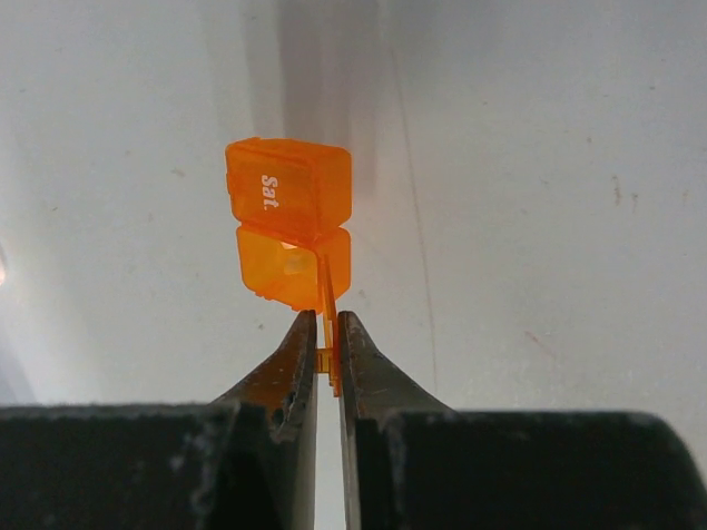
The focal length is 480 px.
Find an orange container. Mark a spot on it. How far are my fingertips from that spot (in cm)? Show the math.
Where the fingertips would meet: pixel (329, 320), depth ≈ 14.9 cm
Orange container: pixel (286, 174), depth ≈ 15.1 cm
Ahead = object depth − fingertip depth = 15.1 − 14.9 = 0.2 cm
Right of the fingertips ≈ -1.3 cm
Down from the fingertips ≈ -4.6 cm
Distance = √(ahead² + right² + down²) = √(0.2² + (-1.3)² + (-4.6)²) = 4.8 cm
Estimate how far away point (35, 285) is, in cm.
34.7
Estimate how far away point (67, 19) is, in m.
0.230
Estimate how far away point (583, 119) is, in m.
0.147
